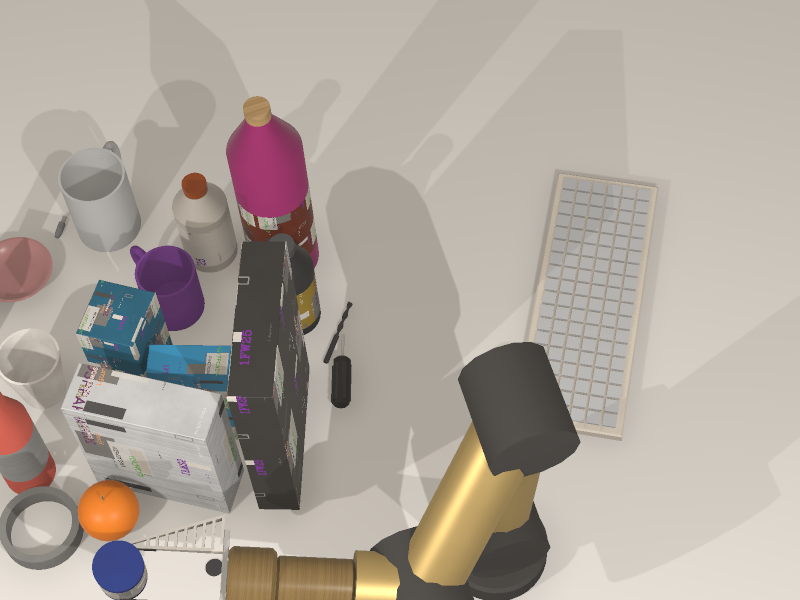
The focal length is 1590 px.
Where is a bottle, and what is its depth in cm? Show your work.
Position in the image: (120, 570)
Opposite edges: (95, 579), (143, 563)
Size in pixels = sqrt((143 - 95)^2 + (579 - 563)^2) = 51 px
Real size: about 4.7 cm
Distance from the camera = focal length * real size / size in pixels = 1590 * 4.7 / 51 = 146.5 cm
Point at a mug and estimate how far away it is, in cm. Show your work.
Position in the image: (170, 283)
Opposite edges: (157, 247), (181, 329)
Size in pixels = sqrt((181 - 157)^2 + (329 - 247)^2) = 85 px
Real size: about 10.5 cm
Distance from the camera = focal length * real size / size in pixels = 1590 * 10.5 / 85 = 196.4 cm
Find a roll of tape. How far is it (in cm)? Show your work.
Position in the image: (21, 506)
Opposite edges: (29, 489), (50, 567)
Size in pixels = sqrt((50 - 29)^2 + (567 - 489)^2) = 81 px
Real size: about 9.6 cm
Distance from the camera = focal length * real size / size in pixels = 1590 * 9.6 / 81 = 188.4 cm
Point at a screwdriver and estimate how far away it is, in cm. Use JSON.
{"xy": [341, 379], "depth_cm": 190.7}
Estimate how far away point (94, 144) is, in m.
2.120
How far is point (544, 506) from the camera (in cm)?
184.0
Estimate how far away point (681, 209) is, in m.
2.036
